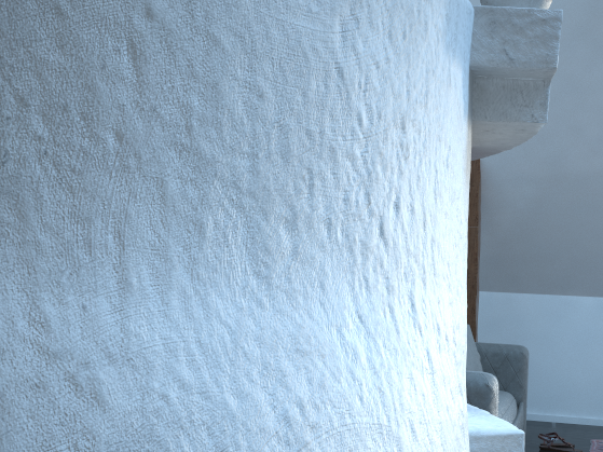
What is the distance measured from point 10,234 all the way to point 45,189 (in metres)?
0.07

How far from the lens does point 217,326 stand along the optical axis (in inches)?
50.0

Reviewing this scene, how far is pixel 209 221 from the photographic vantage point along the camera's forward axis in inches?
51.8

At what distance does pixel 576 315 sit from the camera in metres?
7.03

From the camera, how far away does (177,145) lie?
1.30 meters

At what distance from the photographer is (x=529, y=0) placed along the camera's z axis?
208 centimetres

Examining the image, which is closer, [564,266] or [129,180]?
[129,180]

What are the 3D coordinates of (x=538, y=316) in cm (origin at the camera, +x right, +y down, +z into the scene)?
(179, 68, 711)

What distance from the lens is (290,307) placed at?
1.38 meters

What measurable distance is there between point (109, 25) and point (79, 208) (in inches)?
9.4

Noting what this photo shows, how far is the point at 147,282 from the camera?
4.07 ft

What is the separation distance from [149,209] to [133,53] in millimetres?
204

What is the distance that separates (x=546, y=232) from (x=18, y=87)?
19.6ft

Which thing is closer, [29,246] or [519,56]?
[29,246]

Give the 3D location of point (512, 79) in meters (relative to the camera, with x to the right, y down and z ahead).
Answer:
(0.47, -0.33, 2.12)

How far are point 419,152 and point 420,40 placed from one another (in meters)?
0.20

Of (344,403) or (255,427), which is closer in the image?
(255,427)

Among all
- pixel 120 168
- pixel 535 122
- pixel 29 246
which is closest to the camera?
pixel 29 246

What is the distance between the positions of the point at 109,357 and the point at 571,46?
206 inches

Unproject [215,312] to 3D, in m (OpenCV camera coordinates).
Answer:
(-0.11, 0.12, 1.28)

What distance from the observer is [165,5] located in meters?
1.29

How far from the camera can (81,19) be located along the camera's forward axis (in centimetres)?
123

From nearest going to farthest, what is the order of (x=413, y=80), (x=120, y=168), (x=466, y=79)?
1. (x=120, y=168)
2. (x=413, y=80)
3. (x=466, y=79)
